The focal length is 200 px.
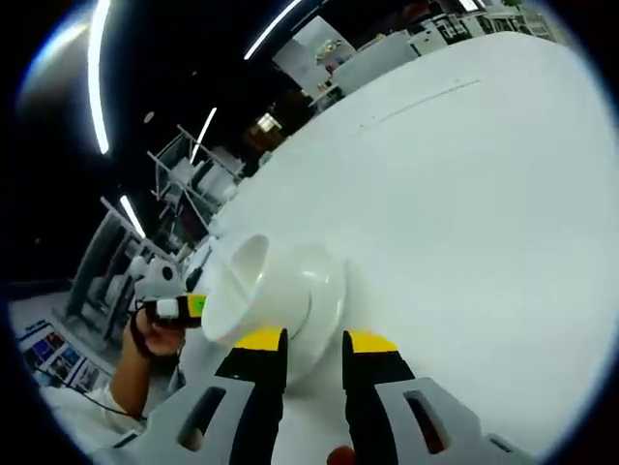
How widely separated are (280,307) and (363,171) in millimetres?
212

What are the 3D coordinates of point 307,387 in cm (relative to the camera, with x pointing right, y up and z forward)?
(-0.6, -11.9, 12.6)

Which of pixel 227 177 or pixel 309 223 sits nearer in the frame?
pixel 309 223

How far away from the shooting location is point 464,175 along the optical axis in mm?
138

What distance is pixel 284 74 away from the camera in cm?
436.4

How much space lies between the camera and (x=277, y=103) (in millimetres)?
4669

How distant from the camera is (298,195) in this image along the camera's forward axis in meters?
0.387

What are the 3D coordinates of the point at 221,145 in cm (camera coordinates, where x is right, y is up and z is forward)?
(-246.5, 234.9, 469.4)

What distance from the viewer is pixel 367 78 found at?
0.788 meters

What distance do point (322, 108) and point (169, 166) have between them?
9.330 ft

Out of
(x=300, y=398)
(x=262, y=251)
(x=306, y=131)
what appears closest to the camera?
(x=300, y=398)

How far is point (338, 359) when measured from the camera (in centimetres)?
12.8

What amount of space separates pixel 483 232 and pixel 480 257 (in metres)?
0.020

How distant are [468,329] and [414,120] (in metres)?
0.292

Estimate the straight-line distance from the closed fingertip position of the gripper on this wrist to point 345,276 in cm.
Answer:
5.5

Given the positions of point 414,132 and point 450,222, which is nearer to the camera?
point 450,222

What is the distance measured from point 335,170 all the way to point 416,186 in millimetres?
179

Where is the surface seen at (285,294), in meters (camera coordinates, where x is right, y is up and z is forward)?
(-0.020, -0.042, 0.135)

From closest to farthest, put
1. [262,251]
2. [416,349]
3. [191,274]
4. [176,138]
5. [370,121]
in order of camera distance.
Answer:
[416,349]
[262,251]
[370,121]
[191,274]
[176,138]

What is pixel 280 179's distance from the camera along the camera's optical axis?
1.906 ft

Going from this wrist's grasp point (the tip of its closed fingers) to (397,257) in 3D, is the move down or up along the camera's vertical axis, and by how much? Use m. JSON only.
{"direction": "up", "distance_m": 0.037}

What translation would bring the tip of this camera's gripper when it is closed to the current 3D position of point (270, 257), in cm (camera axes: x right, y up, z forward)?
(-4.1, 4.0, 0.6)

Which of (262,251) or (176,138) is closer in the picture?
(262,251)

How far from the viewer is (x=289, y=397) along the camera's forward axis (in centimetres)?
12.8

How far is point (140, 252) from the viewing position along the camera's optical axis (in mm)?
1546

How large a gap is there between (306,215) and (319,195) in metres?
0.041

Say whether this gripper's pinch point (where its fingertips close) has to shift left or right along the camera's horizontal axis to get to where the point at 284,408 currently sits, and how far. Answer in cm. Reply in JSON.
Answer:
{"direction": "left", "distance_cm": 3.6}
